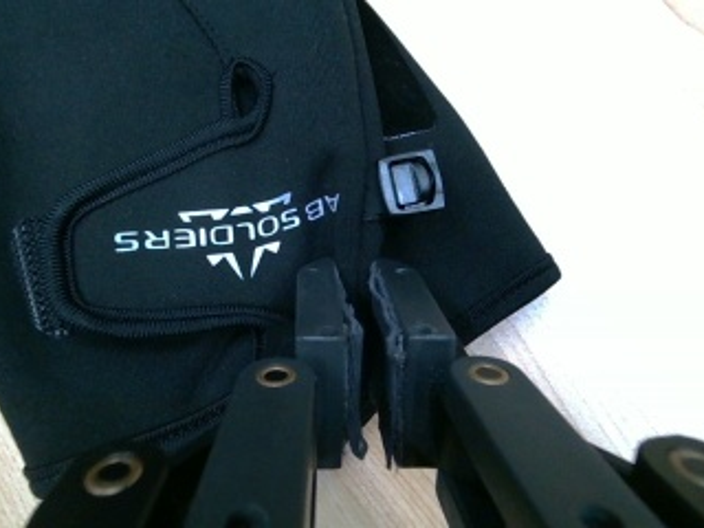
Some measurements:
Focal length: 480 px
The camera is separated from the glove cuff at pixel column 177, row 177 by 9.1cm.
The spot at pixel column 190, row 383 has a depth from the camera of 9.2cm.
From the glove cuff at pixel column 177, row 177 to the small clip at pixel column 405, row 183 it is 4.5cm.
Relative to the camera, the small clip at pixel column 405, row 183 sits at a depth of 9.6cm.
